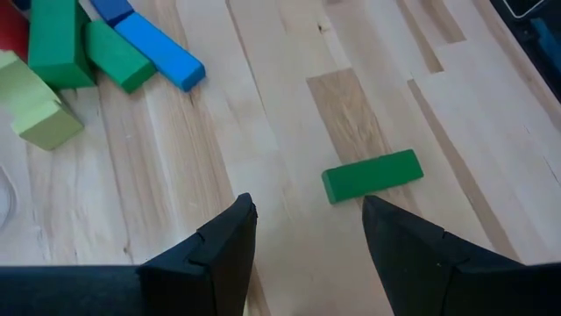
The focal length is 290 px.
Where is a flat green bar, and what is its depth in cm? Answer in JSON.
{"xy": [372, 175], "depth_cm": 21.2}
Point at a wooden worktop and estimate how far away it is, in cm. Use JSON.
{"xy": [262, 132], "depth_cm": 22.8}
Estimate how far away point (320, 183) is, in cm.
22.0
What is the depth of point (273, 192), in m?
0.213
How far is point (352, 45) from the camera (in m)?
0.265
